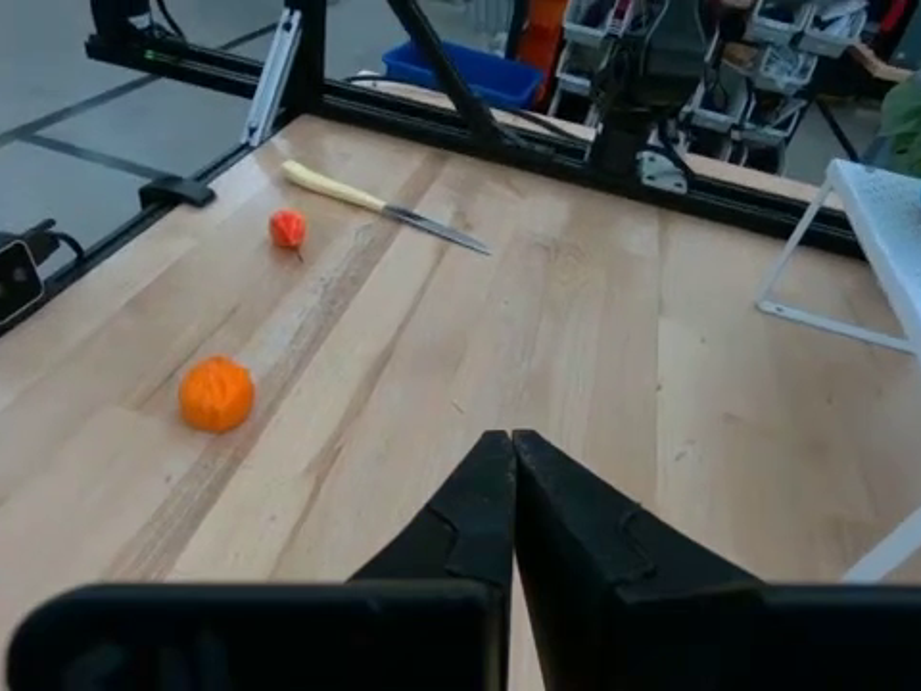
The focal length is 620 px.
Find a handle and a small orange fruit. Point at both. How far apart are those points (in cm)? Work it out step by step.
Handle: at (300, 173), depth ~ 58.3 cm
Small orange fruit: at (215, 386), depth ~ 35.0 cm
Offset in the image plane ~ 18.7 cm
Depth offset = 58.3 - 35.0 = 23.3 cm
Straight-line distance = sqrt(offset in the image plane**2 + depth offset**2) = sqrt(18.7**2 + 23.3**2) = 29.9 cm
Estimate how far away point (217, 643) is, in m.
0.035
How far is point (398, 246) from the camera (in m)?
0.536
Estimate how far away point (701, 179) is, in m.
0.691
